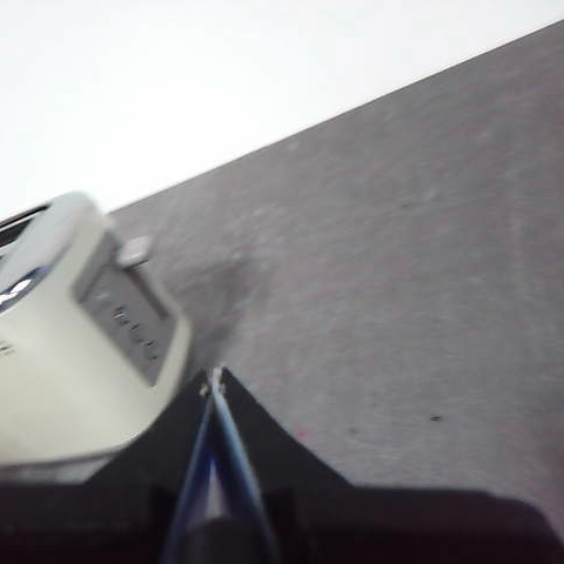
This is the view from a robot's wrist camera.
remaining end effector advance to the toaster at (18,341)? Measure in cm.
I'd say 21.4 cm.
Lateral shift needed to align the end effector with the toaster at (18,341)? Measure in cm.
Around 13.2 cm left.
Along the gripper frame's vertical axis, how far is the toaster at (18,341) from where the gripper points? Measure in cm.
Move the gripper 9.5 cm down.
